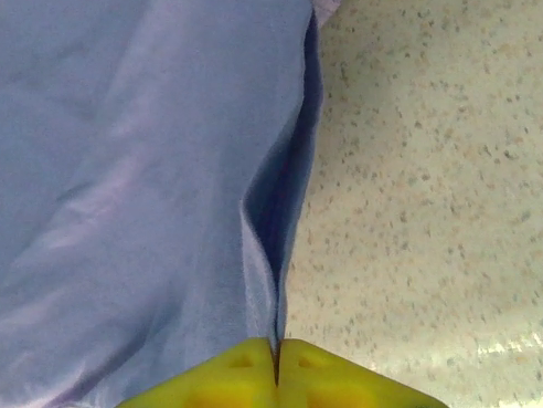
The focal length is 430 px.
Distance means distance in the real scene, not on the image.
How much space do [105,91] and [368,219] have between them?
0.183 m

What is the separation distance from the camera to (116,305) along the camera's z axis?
0.287 m

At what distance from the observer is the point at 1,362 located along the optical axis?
32.6cm

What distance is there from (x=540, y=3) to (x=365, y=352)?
0.575 ft

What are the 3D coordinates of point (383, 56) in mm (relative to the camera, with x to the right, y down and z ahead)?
(53, -69, 203)

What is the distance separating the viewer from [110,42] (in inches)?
10.64

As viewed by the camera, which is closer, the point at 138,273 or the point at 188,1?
the point at 188,1

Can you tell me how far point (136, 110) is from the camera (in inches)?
10.19

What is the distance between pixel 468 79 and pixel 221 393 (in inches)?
6.82

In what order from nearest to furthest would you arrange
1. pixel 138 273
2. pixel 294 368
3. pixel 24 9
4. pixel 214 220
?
pixel 294 368 → pixel 214 220 → pixel 138 273 → pixel 24 9

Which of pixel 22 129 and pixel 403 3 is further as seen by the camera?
pixel 22 129

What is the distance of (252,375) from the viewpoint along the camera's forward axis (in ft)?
0.243

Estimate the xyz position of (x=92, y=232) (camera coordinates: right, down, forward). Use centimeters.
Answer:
(-12.0, 1.9, 28.8)

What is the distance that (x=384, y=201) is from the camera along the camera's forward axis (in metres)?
0.209

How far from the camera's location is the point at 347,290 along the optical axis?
0.222 m

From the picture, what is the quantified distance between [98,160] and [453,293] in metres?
0.220

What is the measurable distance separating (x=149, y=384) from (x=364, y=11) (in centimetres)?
24.8

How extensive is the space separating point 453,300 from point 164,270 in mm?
165

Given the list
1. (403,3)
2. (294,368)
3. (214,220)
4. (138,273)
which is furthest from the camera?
(138,273)

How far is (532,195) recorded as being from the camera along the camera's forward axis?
0.596 feet

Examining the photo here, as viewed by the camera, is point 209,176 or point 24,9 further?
point 24,9

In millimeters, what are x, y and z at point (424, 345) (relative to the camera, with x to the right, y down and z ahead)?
(74, 68, 208)

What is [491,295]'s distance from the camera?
19.3 cm
